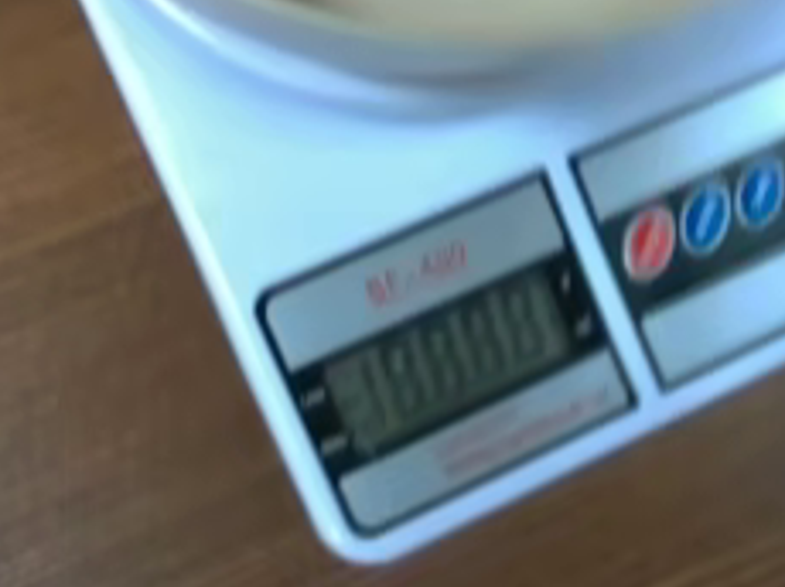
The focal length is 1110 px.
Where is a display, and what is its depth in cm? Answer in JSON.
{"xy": [441, 363], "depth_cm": 23.2}
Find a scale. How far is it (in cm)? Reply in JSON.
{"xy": [527, 257], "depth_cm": 23.5}
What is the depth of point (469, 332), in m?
0.233
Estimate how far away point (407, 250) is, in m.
0.230
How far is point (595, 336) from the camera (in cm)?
23.8
